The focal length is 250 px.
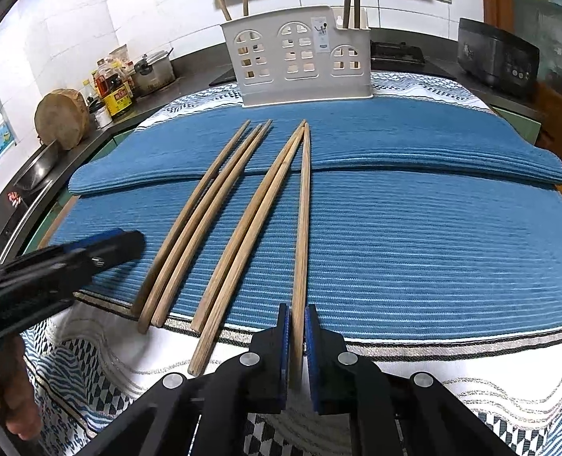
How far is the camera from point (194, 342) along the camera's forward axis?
0.411ft

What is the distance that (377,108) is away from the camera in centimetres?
27.3

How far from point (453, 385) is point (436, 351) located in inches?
0.85

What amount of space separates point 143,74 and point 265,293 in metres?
1.136

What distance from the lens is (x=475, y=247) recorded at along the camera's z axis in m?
0.128

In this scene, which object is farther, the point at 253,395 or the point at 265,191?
the point at 265,191

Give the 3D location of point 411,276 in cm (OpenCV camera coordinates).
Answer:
(7.6, 2.7, 12.7)

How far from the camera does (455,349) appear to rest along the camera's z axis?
92 millimetres

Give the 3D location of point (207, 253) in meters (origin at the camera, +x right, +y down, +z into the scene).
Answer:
(-0.052, 0.017, 0.168)

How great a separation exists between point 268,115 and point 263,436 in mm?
328

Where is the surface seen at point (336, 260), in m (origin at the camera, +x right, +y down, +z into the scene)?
(0.034, 0.019, 0.145)

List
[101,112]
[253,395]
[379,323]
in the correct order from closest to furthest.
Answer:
[253,395]
[379,323]
[101,112]

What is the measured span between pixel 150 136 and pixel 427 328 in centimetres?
44.7

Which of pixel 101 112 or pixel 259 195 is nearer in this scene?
pixel 259 195

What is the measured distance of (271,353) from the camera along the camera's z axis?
0.080m

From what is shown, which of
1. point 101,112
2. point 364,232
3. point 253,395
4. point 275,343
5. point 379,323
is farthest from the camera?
point 101,112

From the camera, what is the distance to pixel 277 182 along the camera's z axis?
0.190 m

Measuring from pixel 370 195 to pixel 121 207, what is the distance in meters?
0.259

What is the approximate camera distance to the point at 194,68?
3.245ft

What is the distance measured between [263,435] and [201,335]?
0.212 ft

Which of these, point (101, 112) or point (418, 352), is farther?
point (101, 112)

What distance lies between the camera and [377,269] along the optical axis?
5.31 inches

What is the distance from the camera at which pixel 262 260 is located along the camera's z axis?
0.156 m
